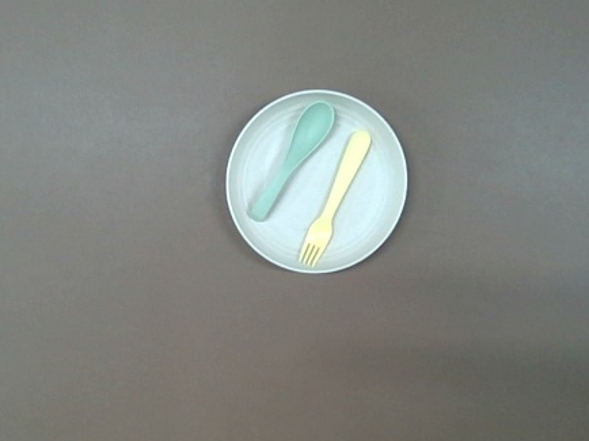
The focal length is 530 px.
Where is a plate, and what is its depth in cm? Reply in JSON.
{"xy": [369, 212], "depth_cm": 60.4}
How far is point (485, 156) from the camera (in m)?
0.59
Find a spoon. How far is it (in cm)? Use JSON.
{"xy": [315, 121], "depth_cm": 57.7}
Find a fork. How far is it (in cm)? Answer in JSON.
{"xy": [318, 236], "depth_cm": 60.8}
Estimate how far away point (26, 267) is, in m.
0.64
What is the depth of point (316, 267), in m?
0.61
